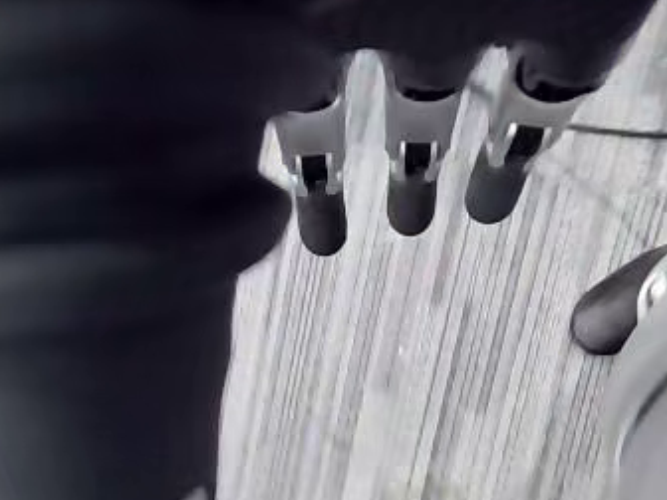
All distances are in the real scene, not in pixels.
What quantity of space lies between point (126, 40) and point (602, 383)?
548 mm

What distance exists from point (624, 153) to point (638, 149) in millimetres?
11

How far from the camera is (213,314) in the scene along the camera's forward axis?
0.07 m

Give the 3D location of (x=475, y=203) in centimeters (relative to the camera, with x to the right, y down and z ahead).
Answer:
(4.2, -1.3, 18.3)

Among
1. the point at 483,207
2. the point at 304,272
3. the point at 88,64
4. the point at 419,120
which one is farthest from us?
the point at 304,272

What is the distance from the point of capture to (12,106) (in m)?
0.05

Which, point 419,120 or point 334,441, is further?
point 334,441

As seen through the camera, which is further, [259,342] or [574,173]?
[259,342]

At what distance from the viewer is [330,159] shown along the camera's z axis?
157mm

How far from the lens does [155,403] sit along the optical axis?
0.06 m

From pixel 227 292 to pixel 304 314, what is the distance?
55.7 cm

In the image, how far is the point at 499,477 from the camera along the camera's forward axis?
53.7cm

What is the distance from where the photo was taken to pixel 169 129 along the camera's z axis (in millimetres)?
56

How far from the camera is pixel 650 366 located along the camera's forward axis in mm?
147

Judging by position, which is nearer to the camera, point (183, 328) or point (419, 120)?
point (183, 328)

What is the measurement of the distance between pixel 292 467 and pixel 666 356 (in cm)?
52.7

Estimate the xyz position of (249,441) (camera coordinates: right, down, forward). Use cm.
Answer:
(-9.3, 20.8, 63.0)

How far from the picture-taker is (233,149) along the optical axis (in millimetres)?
64

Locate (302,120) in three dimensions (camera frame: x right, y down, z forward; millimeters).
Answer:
(-7, -28, 140)

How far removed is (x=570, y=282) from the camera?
53.7cm

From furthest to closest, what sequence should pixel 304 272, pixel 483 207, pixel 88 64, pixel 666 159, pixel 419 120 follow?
pixel 304 272 → pixel 666 159 → pixel 483 207 → pixel 419 120 → pixel 88 64

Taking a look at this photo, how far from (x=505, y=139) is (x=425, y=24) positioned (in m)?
0.07
